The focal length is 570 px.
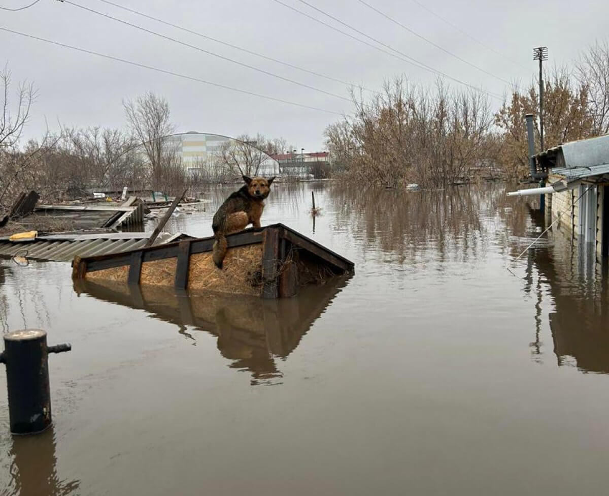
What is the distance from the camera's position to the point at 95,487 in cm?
404

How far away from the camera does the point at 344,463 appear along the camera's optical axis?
425 centimetres

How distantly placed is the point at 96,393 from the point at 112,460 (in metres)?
1.56

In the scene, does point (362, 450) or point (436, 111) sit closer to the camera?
point (362, 450)

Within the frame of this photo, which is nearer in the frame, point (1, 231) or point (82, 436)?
point (82, 436)

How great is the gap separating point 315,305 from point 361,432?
4752 millimetres

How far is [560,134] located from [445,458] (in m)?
47.0

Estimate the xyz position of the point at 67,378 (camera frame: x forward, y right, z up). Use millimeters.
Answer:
(6273, -2604, -1437)

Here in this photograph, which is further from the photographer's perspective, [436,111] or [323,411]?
[436,111]

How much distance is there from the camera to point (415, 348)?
686 cm

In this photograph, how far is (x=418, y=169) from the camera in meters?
52.7

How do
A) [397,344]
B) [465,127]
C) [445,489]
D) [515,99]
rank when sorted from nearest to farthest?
[445,489] → [397,344] → [515,99] → [465,127]

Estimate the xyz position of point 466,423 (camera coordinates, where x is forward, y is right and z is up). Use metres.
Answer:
(4.82, 1.37, -1.48)

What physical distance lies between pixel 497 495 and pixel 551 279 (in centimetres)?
789

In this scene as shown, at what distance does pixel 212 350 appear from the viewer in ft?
23.8

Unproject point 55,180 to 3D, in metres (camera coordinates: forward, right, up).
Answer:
(38.62, -16.89, 4.59)

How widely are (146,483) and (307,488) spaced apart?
1.15 metres

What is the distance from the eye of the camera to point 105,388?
5.96 meters

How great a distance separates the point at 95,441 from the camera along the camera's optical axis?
4723 millimetres

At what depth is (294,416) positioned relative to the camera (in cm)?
509

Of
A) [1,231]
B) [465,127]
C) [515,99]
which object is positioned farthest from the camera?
[465,127]

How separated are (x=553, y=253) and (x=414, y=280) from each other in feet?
16.5

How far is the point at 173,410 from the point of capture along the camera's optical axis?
531 cm
